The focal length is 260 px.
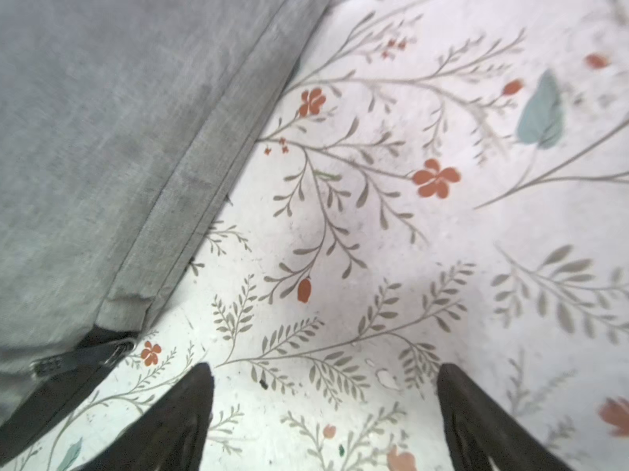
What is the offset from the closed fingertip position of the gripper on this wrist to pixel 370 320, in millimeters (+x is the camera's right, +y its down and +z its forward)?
(21, -13, 26)

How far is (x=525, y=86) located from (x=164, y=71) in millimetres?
153

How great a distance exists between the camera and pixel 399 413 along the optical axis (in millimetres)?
114

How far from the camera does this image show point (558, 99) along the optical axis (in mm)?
106

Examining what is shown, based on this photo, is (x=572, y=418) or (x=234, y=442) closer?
(x=572, y=418)

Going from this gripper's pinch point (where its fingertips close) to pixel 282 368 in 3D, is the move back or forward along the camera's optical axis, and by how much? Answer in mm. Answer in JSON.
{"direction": "forward", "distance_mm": 37}

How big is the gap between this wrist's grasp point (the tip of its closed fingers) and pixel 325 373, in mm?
33

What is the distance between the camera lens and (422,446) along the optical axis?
110mm

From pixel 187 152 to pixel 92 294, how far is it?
7.6 cm

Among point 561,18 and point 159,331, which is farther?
point 159,331

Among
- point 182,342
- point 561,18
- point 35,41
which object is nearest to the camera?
point 35,41

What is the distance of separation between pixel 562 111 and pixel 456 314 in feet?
0.299

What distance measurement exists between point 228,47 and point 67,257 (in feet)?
0.359

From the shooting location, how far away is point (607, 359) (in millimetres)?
93

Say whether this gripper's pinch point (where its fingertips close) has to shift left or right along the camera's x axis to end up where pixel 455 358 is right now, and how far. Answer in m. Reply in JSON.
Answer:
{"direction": "right", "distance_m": 0.055}

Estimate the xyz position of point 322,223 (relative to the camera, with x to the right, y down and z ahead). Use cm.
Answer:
(0.4, -0.6, 13.4)

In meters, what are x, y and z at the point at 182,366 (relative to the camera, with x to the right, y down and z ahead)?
(-0.073, 0.068, 0.152)

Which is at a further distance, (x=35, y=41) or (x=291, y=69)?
(x=291, y=69)

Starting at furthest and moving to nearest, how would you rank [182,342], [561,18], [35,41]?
[182,342] > [561,18] > [35,41]

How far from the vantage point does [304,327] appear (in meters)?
0.132

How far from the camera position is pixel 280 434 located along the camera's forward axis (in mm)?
130

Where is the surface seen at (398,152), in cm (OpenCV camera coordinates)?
(4.1, -3.8, 12.6)

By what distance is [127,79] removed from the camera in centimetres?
10.3

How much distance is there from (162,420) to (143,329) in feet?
0.348

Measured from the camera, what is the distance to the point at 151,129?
0.113m

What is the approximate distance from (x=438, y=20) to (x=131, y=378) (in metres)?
0.249

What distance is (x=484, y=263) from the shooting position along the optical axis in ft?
0.358
